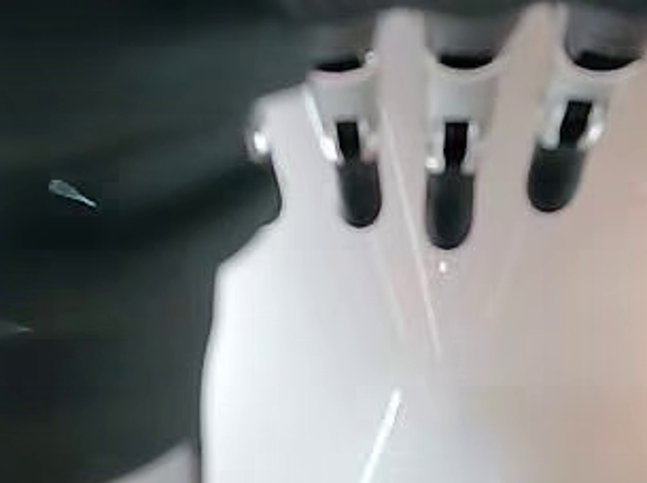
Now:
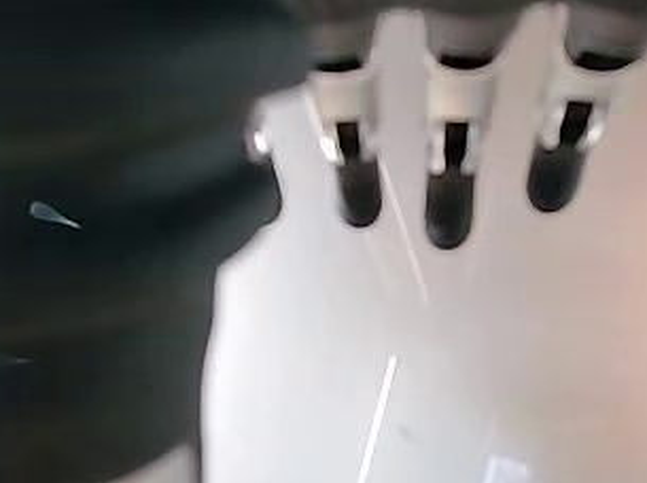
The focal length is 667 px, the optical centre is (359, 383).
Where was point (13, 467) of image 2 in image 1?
on the gripper
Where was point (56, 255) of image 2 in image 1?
on the gripper
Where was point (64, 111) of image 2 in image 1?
on the gripper
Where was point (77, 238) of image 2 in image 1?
on the gripper
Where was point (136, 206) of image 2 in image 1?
on the gripper
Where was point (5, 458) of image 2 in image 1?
on the gripper
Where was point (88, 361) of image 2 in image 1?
on the gripper
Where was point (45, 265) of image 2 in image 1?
on the gripper
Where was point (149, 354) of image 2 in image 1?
on the gripper
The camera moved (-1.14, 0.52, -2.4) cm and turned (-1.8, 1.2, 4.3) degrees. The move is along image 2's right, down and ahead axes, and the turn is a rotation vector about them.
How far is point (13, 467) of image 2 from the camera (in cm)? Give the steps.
In image 1: it moves with the camera, so can't triangulate
Estimated depth ≈ 6.3 cm
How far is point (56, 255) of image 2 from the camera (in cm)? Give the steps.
In image 1: it moves with the camera, so can't triangulate
Estimated depth ≈ 5.4 cm
